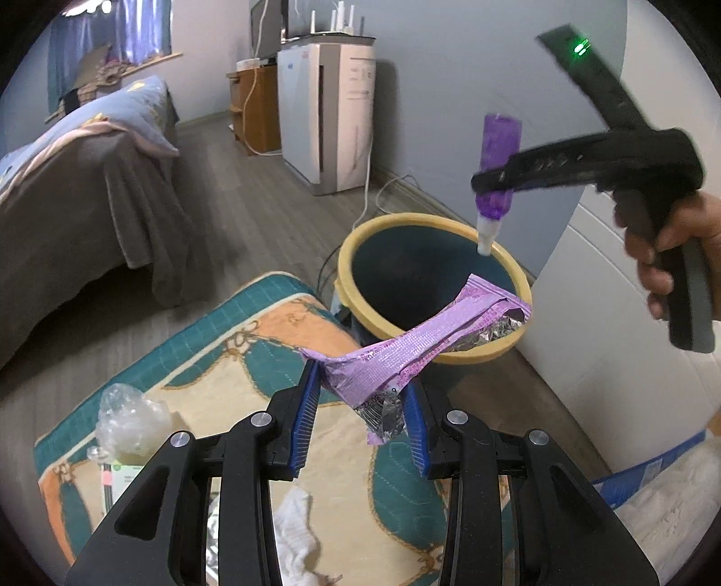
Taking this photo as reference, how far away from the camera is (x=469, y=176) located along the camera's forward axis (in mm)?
690

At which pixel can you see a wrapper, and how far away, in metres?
(419, 347), 0.114 metres

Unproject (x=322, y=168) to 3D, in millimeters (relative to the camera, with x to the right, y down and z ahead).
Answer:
(-135, -452, 892)

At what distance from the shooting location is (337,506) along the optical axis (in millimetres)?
185

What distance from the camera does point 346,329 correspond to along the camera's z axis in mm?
312

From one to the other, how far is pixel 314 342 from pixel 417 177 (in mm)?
779

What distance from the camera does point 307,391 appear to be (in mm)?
92

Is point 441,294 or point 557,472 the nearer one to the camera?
point 557,472

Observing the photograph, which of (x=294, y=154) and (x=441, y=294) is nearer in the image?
(x=441, y=294)

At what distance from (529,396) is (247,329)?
1.830 ft

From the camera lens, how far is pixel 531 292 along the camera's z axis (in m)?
0.483

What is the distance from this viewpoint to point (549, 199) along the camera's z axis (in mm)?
508

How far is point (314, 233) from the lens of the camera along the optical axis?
811mm

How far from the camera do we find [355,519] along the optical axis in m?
0.177

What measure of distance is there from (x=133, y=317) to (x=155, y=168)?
393 mm

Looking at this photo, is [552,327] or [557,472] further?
[552,327]

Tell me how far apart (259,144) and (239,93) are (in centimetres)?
32.1

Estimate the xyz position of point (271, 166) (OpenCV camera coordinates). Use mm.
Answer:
(-423, -622, 1167)
